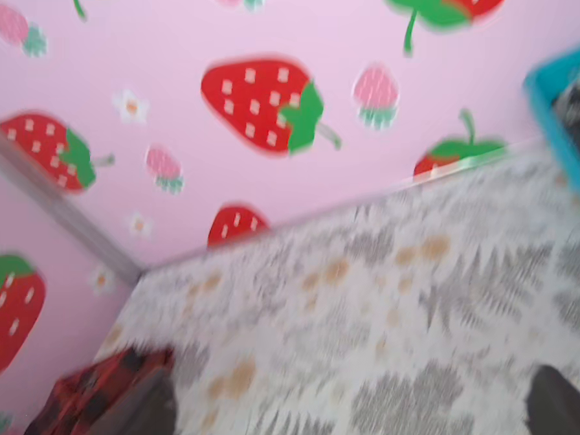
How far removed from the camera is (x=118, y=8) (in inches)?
23.68

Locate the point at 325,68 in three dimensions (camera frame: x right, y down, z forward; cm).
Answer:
(5.0, -19.3, 57.7)

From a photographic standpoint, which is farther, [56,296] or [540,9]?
[56,296]

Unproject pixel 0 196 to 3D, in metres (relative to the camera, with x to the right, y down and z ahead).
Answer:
(-0.503, -0.045, 0.860)

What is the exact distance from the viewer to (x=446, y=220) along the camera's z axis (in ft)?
1.862

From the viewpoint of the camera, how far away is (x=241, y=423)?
56.1cm

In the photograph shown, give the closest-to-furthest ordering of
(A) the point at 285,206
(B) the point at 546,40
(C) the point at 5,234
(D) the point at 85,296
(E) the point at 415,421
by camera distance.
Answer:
1. (E) the point at 415,421
2. (B) the point at 546,40
3. (A) the point at 285,206
4. (C) the point at 5,234
5. (D) the point at 85,296

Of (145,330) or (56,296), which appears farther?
(56,296)

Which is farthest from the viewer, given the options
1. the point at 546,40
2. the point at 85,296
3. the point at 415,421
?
the point at 85,296

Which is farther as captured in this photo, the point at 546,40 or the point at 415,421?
the point at 546,40

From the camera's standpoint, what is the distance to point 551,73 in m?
0.473

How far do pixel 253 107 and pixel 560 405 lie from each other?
0.615 meters

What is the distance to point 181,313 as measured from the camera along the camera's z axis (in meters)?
0.802

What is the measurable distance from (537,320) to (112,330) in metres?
0.749

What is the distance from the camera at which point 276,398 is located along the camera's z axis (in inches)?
21.76

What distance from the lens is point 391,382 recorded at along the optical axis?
471mm

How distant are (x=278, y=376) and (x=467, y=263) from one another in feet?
0.861

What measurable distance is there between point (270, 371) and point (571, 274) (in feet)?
1.199

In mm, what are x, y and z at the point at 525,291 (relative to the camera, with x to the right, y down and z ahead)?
(244, 71, 437)

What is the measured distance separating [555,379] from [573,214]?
455 mm

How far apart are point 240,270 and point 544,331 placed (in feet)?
1.633

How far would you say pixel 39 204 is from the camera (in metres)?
0.891

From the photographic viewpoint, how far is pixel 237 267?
2.620 ft
